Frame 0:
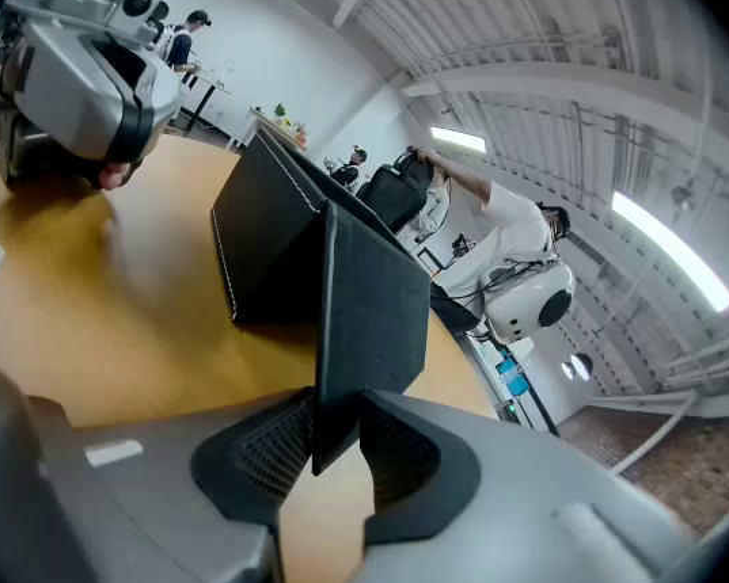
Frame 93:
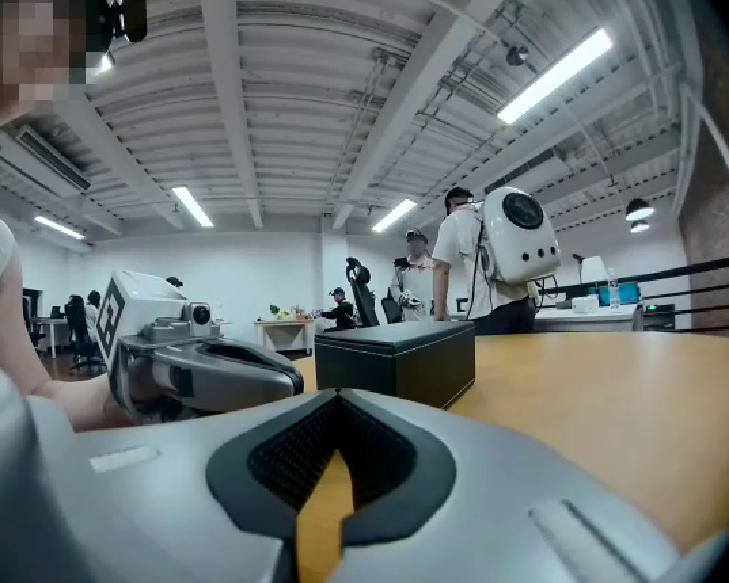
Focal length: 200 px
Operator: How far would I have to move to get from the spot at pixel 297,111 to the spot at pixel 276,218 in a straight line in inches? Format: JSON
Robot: {"estimate_in": 95.1}
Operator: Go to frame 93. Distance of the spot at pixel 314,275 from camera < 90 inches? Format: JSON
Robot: {"estimate": false}
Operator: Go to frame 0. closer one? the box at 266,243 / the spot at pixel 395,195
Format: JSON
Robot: {"estimate": "box at 266,243"}
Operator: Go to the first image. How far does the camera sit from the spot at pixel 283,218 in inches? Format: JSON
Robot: {"estimate_in": 4.8}
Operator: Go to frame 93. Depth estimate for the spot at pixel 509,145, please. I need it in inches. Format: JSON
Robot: {"estimate_in": 78.2}
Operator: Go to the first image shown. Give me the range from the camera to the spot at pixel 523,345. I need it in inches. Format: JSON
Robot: {"estimate_in": 50.0}
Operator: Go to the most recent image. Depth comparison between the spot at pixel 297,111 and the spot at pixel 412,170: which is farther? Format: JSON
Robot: {"estimate": "spot at pixel 412,170"}
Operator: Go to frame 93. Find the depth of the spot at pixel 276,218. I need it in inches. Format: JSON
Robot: {"estimate_in": 145.5}
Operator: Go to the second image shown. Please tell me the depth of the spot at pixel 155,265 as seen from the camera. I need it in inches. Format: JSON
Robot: {"estimate_in": 110.5}
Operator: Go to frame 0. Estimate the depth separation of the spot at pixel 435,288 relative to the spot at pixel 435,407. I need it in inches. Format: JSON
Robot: {"estimate_in": 31.3}
